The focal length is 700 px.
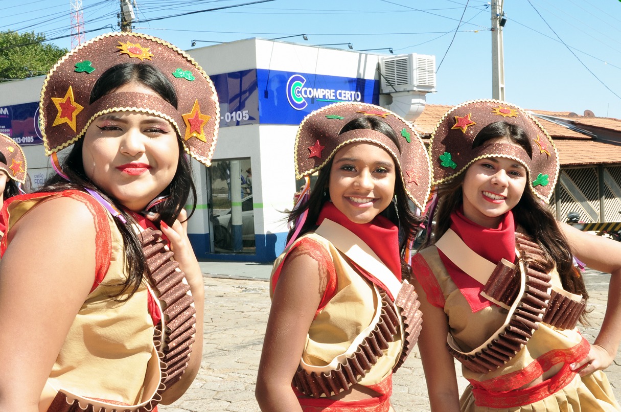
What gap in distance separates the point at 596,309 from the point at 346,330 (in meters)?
7.93

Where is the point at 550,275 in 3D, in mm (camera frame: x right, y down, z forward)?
(927, 269, 2655)

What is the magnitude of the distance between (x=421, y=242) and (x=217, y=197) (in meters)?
14.3

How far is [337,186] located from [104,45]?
32.9 inches

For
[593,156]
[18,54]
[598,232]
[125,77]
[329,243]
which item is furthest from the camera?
[18,54]

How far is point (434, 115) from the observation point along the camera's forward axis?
21.5 meters

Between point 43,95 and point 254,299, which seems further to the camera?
point 254,299

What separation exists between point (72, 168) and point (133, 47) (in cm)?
37

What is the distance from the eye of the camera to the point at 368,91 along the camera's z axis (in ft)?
58.9

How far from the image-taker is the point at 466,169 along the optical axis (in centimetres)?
269

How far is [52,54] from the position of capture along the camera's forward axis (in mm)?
45004

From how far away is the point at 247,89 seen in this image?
16.0 m

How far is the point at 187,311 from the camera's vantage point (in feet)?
6.20

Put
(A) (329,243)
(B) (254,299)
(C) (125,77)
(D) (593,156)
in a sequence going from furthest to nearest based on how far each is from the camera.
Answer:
(D) (593,156) → (B) (254,299) → (A) (329,243) → (C) (125,77)

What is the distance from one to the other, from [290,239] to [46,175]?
61.2ft

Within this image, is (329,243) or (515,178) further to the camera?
(515,178)

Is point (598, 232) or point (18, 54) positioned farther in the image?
point (18, 54)

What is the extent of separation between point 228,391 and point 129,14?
14.2 m

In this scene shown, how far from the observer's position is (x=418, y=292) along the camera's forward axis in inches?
101

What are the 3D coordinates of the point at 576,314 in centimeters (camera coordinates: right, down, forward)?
(102, 42, 262)

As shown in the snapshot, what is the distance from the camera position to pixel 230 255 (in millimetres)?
16786

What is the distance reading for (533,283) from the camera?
8.26 ft

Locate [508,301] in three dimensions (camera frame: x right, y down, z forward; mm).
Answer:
(726, 352, 2529)
